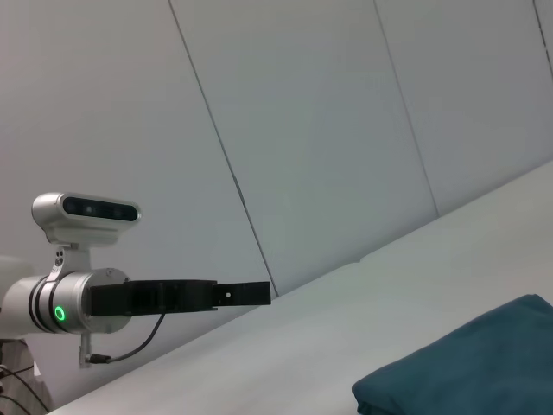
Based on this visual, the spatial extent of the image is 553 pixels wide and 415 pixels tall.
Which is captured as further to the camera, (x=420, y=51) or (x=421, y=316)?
(x=420, y=51)

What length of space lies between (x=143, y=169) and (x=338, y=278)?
15.05 inches

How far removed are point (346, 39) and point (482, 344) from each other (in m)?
0.65

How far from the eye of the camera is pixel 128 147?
857 mm

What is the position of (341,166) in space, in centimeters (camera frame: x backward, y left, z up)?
(-100.7, -11.6, 8.3)

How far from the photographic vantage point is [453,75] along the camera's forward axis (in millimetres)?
1085

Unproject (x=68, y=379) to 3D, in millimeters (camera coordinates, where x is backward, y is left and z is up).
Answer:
(-833, 335, -267)

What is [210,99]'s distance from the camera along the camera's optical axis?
0.91m

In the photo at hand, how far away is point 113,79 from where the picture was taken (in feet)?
2.76

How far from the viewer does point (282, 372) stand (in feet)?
2.14

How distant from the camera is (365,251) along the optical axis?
1033 millimetres

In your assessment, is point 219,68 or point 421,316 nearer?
point 421,316

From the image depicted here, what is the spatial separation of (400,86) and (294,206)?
0.33 metres

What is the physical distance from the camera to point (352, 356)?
2.046 ft

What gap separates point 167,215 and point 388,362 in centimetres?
46.9

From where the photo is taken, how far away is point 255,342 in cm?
77.6

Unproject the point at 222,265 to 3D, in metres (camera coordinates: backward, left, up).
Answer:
(-0.935, 0.105, -0.101)

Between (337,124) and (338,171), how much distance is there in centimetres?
8.9

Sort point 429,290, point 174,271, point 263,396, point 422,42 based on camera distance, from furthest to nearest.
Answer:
point 422,42
point 174,271
point 429,290
point 263,396

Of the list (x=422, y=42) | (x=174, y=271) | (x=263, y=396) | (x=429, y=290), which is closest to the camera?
(x=263, y=396)

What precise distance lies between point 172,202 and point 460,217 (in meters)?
0.55

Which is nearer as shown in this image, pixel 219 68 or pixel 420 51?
pixel 219 68

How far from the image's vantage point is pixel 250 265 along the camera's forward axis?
3.130 feet
